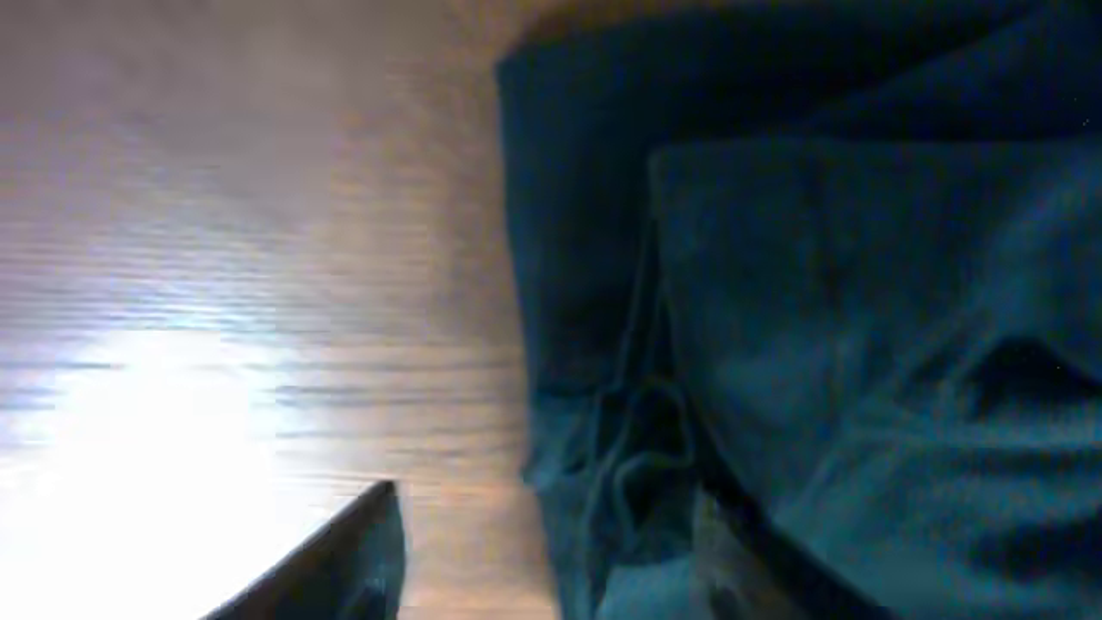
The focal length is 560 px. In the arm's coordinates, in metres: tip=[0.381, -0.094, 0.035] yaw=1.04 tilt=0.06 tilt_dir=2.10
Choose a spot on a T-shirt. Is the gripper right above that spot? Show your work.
T-shirt: at (827, 295)
Where the gripper would land: (544, 382)
Error right in the image ≈ 0.062 m
Error up in the image ≈ 0.024 m
Image right, in the arm's axes = (cos(yaw), sin(yaw)) = (cos(1.04), sin(1.04)) = (0.506, 0.862)
Image up, in the arm's axes = (-sin(yaw), cos(yaw)) = (-0.862, 0.506)
Move = error right × image right + error up × image up = 0.062 × (0.506, 0.862) + 0.024 × (-0.862, 0.506) = (0.011, 0.066) m
Target = tip + move = (0.381, -0.094) + (0.011, 0.066) = (0.392, -0.028) m
Length of the move = √(0.011² + 0.066²) = 0.067 m
Lined up (within 0.02 m)? 0.067 ≥ 0.02, so no
